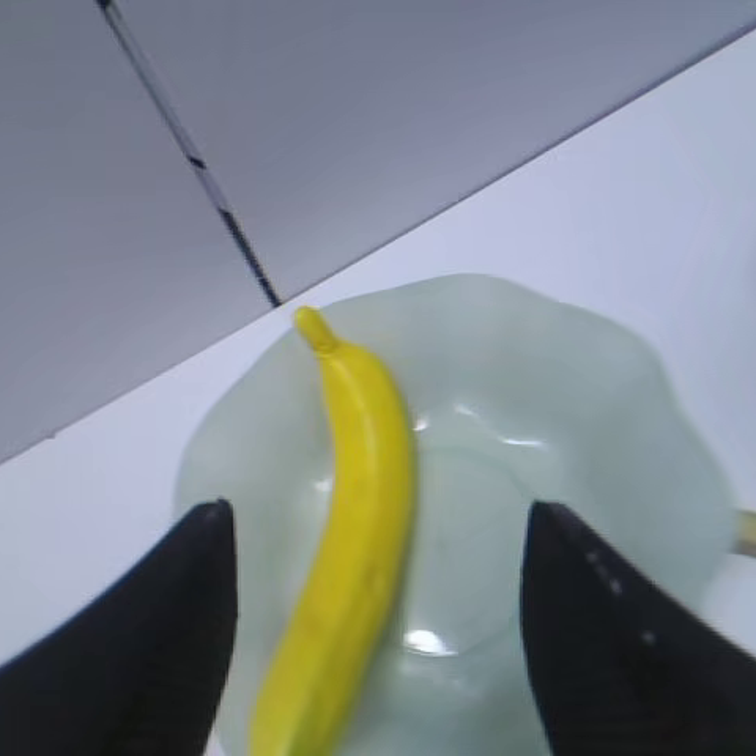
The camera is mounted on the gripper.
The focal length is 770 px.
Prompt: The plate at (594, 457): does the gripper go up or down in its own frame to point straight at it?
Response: It's down in the gripper's frame.

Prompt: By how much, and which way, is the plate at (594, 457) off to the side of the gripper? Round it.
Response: Just about 4 inches to the right.

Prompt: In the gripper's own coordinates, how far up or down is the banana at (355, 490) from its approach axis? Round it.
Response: Move the gripper 4 inches down.

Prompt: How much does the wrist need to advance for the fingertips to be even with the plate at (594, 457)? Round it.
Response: Roughly 8 inches ahead of the tips.

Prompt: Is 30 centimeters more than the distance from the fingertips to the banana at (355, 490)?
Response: Yes.

